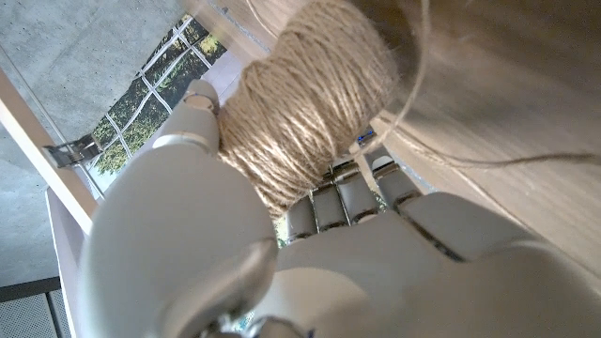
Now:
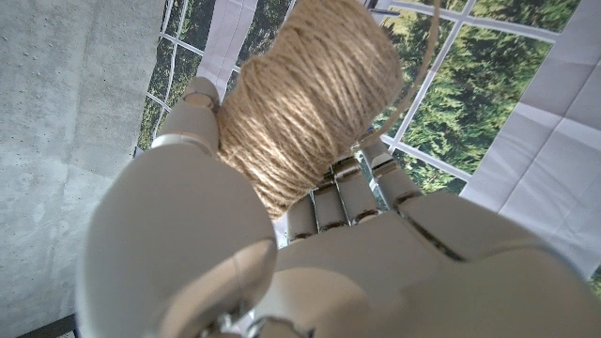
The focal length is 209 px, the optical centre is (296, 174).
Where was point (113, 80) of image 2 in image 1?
[74, 90]
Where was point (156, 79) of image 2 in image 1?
[120, 107]
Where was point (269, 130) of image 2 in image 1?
moved
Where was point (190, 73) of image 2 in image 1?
[154, 122]
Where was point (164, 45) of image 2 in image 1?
[140, 85]
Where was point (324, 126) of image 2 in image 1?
moved
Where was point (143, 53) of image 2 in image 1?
[116, 77]
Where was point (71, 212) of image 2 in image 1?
out of view
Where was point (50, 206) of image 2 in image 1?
out of view
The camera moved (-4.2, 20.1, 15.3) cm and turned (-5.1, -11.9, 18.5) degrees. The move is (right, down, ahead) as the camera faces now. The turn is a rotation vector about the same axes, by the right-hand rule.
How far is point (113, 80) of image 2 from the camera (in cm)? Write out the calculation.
Same point in image 1: (74, 90)
Lens distortion: small, but non-square pixels can throw off triangulation
Estimated depth ≈ 75.7 cm
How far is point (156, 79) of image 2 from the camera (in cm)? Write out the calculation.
Same point in image 1: (120, 107)
Lens distortion: small, but non-square pixels can throw off triangulation
Estimated depth ≈ 75.2 cm
